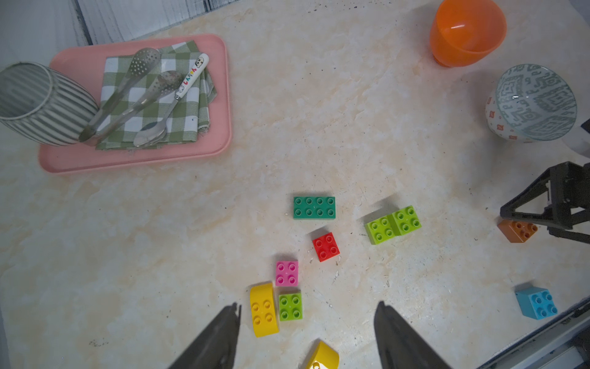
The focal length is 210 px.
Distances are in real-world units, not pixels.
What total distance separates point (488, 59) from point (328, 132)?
0.316m

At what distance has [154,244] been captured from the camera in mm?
309

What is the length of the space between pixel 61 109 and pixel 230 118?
0.716ft

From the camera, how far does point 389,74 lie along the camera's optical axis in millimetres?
362

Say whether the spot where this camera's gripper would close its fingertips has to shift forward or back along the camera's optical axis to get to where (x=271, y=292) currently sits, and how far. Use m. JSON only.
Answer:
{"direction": "forward", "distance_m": 0.189}

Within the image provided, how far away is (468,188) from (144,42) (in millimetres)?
586

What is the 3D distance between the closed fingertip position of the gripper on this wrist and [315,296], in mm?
222

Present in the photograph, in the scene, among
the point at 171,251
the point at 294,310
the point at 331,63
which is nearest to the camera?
the point at 294,310

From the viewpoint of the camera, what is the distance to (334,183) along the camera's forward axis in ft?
1.076

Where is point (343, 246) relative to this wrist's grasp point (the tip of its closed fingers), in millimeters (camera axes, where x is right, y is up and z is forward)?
(61, -22, 216)

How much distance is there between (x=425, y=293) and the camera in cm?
30.2

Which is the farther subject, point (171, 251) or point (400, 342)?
point (171, 251)

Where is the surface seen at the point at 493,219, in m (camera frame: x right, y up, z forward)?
(0.298, -0.034, 0.320)

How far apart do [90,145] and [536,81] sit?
2.287ft

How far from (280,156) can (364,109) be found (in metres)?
0.162

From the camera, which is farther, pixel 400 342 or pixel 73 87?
pixel 73 87

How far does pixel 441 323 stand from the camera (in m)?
0.295

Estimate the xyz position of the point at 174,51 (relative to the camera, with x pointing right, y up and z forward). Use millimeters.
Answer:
(-217, 229, 348)

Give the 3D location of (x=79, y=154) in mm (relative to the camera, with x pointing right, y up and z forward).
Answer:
(-354, 62, 326)

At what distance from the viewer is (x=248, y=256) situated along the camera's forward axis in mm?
307

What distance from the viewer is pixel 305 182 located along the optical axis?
1.076 ft

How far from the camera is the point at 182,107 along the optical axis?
330mm

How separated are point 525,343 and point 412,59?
1.476 feet

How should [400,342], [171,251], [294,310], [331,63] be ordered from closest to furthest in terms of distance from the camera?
1. [400,342]
2. [294,310]
3. [171,251]
4. [331,63]

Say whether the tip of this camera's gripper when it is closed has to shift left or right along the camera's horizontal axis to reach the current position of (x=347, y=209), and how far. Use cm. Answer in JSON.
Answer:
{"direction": "right", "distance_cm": 7.0}

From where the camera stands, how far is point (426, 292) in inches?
11.89

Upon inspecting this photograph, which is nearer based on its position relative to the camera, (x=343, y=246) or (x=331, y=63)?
(x=343, y=246)
